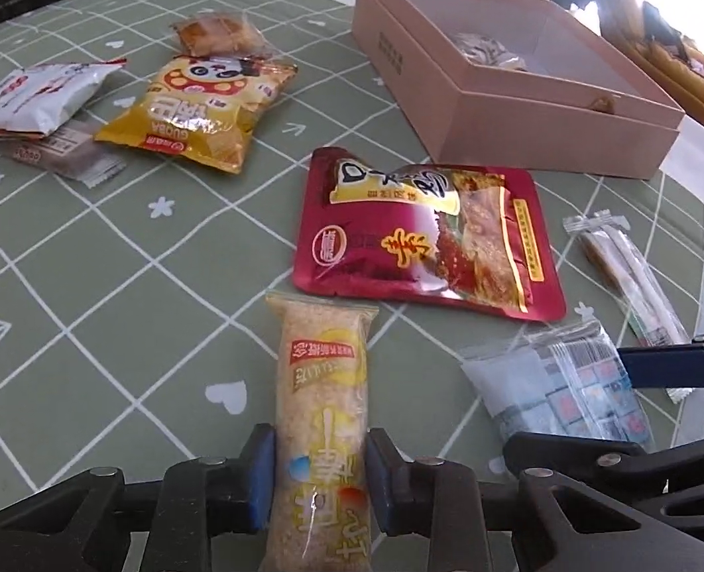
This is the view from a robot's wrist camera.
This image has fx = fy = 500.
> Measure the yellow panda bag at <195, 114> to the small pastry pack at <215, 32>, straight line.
125 mm
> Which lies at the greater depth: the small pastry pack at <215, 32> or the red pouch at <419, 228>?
the small pastry pack
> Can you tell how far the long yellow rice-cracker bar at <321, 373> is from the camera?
143 mm
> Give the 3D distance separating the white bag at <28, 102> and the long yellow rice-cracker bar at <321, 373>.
245 mm
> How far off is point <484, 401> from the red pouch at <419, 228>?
83 mm
